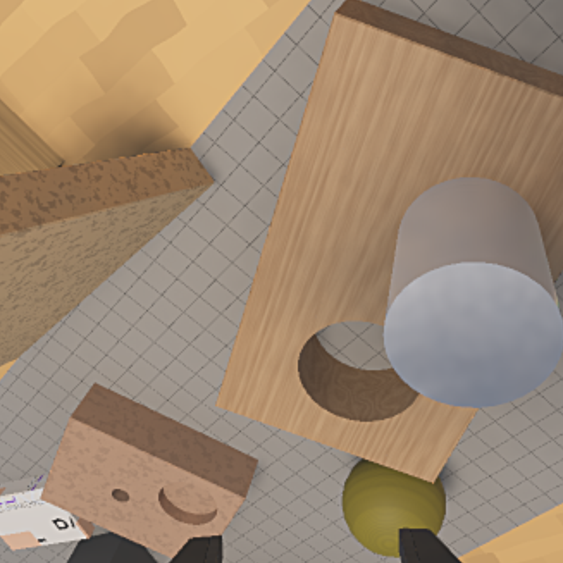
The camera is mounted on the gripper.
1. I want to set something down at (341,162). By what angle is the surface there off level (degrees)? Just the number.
0
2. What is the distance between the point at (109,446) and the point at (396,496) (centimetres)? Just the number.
12.3
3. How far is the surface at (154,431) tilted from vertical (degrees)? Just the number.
0
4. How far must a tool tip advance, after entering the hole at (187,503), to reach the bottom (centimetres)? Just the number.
0.6
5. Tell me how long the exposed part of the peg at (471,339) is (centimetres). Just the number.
5.1
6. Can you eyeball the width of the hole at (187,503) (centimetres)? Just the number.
2.7
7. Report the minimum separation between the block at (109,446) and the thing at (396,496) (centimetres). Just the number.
4.2
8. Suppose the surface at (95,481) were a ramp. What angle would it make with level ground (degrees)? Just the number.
0
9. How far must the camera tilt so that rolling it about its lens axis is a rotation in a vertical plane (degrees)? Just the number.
57
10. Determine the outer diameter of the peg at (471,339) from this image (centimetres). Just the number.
4.2
